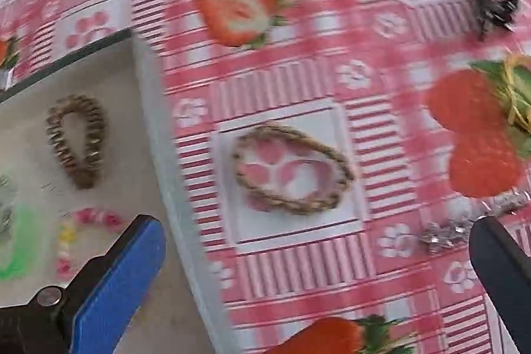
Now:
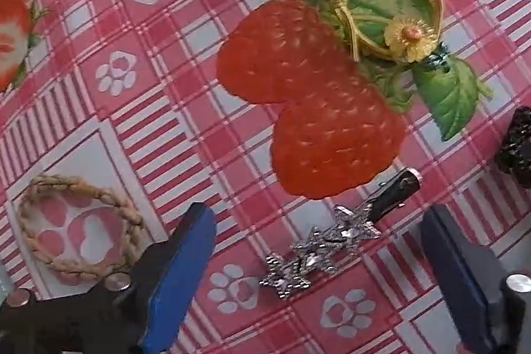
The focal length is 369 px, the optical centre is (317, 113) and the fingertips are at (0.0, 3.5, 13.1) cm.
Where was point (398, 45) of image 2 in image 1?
out of view
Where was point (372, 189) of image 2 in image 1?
[498, 200]
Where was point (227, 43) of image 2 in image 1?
[437, 85]
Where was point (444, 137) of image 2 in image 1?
out of view
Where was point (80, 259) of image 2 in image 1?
[283, 192]
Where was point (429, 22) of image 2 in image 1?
out of view
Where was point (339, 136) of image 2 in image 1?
[489, 164]
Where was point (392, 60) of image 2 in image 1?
[526, 129]
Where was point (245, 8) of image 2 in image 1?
[450, 66]
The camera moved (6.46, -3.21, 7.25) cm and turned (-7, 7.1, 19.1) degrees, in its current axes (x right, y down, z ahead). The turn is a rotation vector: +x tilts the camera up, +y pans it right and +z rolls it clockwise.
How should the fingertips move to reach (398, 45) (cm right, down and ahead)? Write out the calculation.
Match in image 1: out of view, so can't triangulate
Depth by eye ≈ 12.4 cm
Right of the camera = (x − centre x) × depth ÷ focal length = (398 − 317) × 12.4 ÷ 369 = 2.7 cm
Down from the camera = (y − centre y) × depth ÷ focal length = (45 − 113) × 12.4 ÷ 369 = -2.3 cm
From the fingertips = (right, down, depth) − fingertips = (2.7, -2.3, 12.4) − (0.0, 3.5, 13.1) = (2.7, -5.8, -0.7) cm
If I closed now, would that point be between the fingertips? no
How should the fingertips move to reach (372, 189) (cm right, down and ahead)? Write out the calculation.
Match in image 1: (498, 200)
Lens distortion: significant, but it mostly cancels in the depth
Without the rotation = (498, 200) rotated by (7, -7.1, -19.1) degrees = (453, 99)
Shift in y = 99 − 189 = -90 px
Pixels from centre = 99 − 113 = -14 px
Depth = (focal length × move down − pixels from centre × move ahead) ÷ shift = (369 × (-3.21) − (-14) × 7.25) ÷ (-90) = (-1184.49 − (-101.5)) ÷ (-90) = -1082.99 ÷ (-90) = 12.0 cm
Right of the camera = (x − centre x) × depth ÷ focal length = (372 − 317) × 12.0 ÷ 369 = 1.8 cm
Down from the camera = (y − centre y) × depth ÷ focal length = (189 − 113) × 12.0 ÷ 369 = 2.5 cm
From the fingertips = (right, down, depth) − fingertips = (1.8, 2.5, 12.0) − (0.0, 3.5, 13.1) = (1.8, -1.0, -1.1) cm
If I closed now, would that point be between the fingertips? maybe
